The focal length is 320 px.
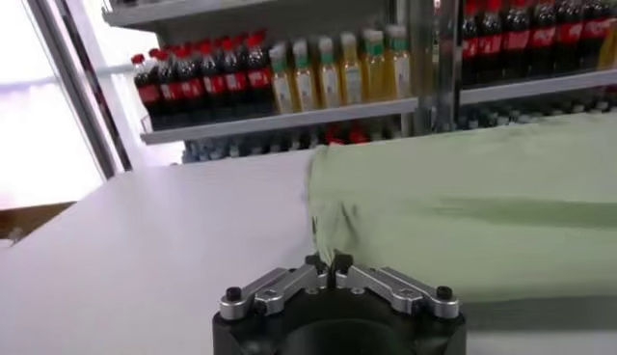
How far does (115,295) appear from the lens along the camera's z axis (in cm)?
26.1

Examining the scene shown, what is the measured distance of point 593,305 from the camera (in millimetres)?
196

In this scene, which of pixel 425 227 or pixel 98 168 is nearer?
pixel 425 227

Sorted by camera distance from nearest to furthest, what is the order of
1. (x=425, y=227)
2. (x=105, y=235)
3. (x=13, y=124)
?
(x=425, y=227) < (x=105, y=235) < (x=13, y=124)

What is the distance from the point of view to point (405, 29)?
0.904m

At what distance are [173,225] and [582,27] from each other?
1.158 m

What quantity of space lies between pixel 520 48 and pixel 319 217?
0.938 metres

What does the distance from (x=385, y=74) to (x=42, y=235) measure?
885 millimetres

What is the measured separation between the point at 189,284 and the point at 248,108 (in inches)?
31.95

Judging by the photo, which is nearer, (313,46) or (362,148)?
(362,148)

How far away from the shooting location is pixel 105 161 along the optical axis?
1.791 metres

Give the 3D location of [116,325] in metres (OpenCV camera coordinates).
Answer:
(-0.142, 0.105, 0.233)

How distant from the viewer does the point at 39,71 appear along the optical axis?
1.626 m

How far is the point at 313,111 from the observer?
97.2 cm

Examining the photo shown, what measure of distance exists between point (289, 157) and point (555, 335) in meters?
0.357

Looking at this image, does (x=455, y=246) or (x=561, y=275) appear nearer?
(x=561, y=275)

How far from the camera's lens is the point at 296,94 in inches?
38.63

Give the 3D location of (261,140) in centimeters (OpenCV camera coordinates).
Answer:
(-18.3, -16.5, 124.5)

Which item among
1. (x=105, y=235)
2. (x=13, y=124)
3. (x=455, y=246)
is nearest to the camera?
(x=455, y=246)

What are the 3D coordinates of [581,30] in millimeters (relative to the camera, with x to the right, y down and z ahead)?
(764, -424, 883)

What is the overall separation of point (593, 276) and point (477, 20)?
91.0 centimetres

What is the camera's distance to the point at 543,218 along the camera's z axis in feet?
0.875

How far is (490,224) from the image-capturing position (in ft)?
0.890
